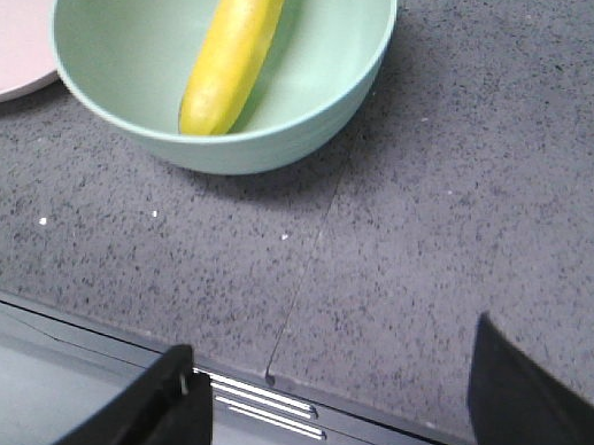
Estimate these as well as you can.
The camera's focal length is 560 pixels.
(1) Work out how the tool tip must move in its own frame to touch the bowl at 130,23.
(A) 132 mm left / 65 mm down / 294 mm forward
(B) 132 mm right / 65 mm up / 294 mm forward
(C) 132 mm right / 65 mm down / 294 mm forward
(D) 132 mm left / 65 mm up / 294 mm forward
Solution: D
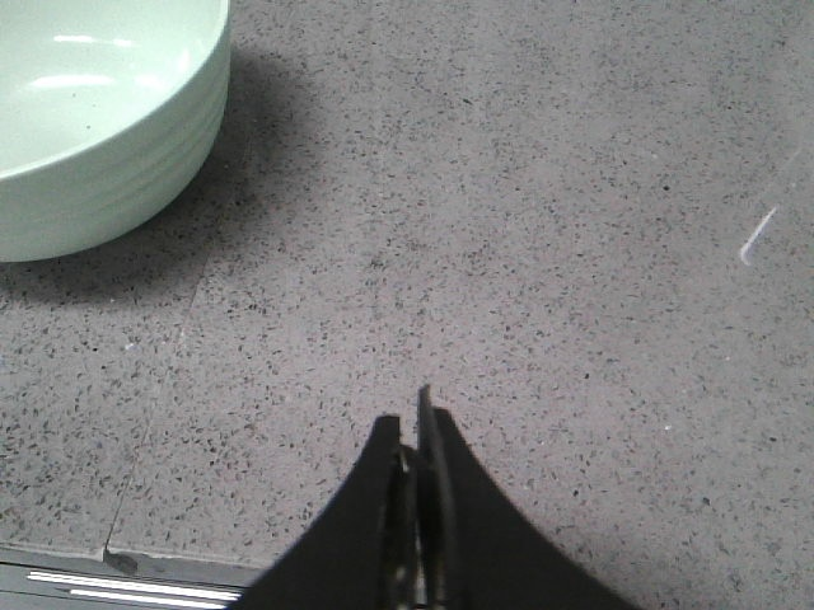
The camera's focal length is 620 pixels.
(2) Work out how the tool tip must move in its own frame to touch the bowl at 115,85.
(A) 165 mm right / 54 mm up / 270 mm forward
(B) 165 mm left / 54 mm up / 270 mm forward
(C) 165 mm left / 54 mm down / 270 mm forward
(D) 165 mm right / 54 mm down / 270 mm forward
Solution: B
